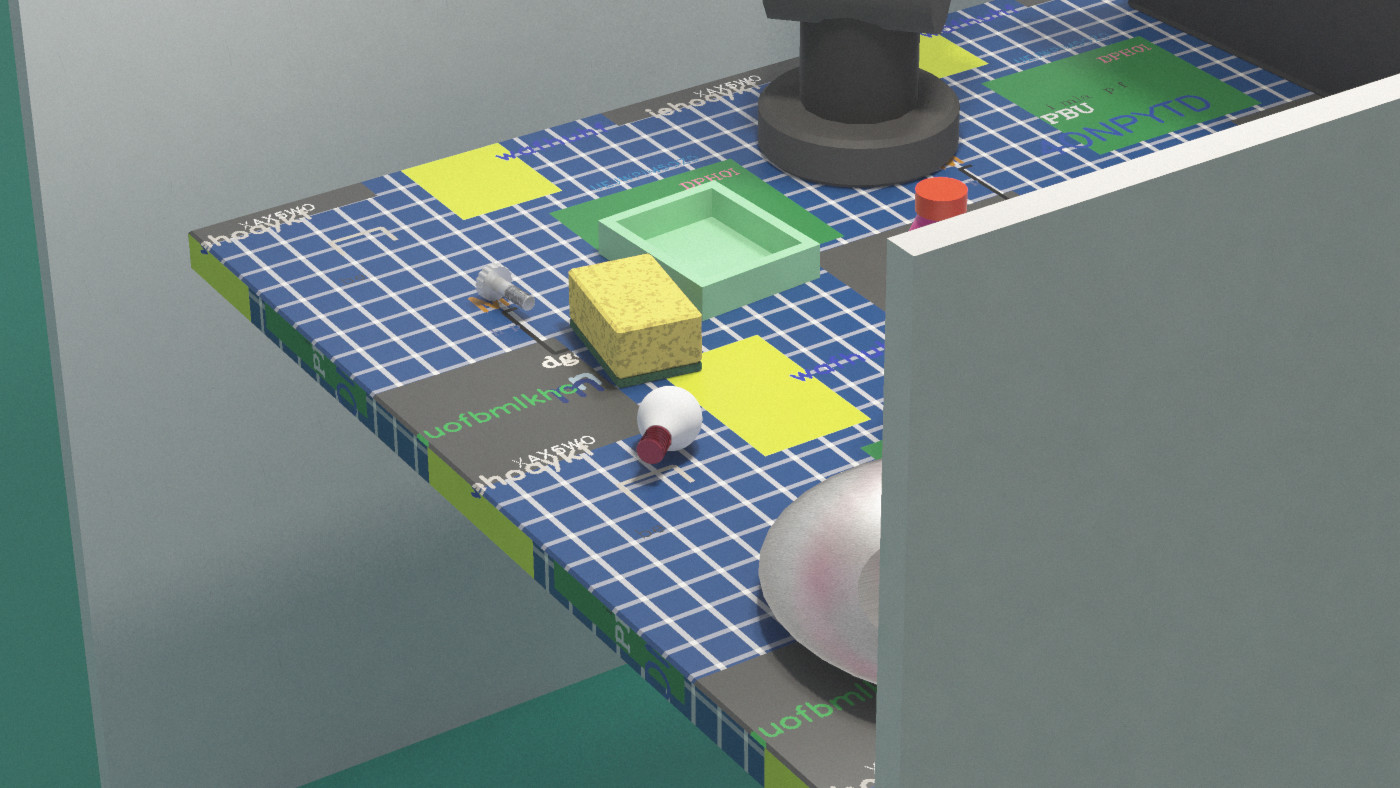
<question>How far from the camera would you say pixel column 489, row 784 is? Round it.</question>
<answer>2.9 m</answer>
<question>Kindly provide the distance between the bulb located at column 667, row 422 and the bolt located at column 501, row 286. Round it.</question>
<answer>0.2 m</answer>
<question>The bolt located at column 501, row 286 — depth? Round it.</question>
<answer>2.2 m</answer>
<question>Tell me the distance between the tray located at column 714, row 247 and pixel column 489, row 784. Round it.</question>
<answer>0.8 m</answer>
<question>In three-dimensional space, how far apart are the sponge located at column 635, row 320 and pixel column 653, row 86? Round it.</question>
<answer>0.7 m</answer>
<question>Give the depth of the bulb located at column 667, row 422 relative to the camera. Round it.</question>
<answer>2.0 m</answer>
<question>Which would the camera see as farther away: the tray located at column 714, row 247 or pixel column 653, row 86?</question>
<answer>Pixel column 653, row 86</answer>
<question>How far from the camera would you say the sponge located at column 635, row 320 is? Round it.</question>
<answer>2.1 m</answer>
